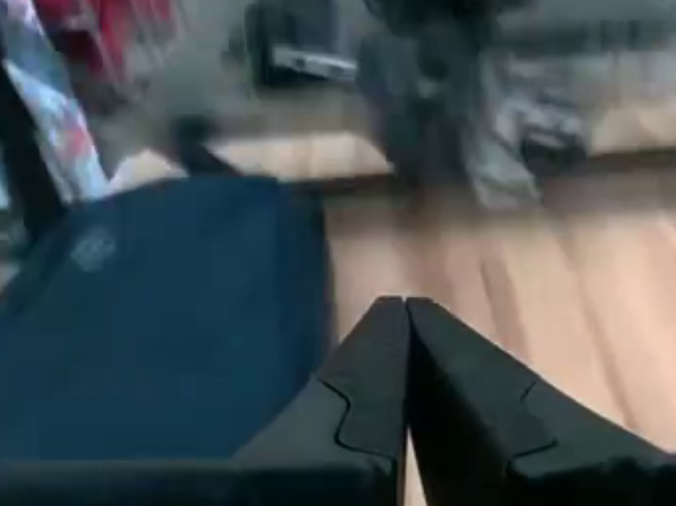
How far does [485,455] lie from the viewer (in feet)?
0.210

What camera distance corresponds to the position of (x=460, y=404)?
2.80 inches

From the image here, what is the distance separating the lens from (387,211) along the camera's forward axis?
46.5 cm

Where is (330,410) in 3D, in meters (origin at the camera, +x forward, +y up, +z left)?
(0.067, -0.016, 0.001)

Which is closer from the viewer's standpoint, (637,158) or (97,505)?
(97,505)

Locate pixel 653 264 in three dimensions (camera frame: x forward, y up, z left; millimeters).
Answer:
(397, -7, -199)

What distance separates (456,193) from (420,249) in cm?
6.3

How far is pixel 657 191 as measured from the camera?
444 millimetres

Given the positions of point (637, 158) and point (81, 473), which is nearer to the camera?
point (81, 473)

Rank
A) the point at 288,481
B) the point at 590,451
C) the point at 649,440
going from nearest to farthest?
the point at 288,481
the point at 590,451
the point at 649,440

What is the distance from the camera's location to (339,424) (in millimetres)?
64

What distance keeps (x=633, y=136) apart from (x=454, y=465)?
482 mm

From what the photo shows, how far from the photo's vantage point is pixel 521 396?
0.228 ft

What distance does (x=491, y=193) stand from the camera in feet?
1.527

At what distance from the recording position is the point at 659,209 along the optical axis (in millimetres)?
431

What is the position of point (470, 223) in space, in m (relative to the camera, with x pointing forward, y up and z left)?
(0.446, 0.021, -0.093)

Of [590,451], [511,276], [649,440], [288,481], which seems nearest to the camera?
[288,481]

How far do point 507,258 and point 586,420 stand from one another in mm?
363

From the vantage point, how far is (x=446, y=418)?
0.078 m

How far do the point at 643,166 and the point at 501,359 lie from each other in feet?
1.451

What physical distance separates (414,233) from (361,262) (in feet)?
0.147

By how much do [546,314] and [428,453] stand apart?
1.036 feet

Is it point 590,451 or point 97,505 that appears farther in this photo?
point 590,451
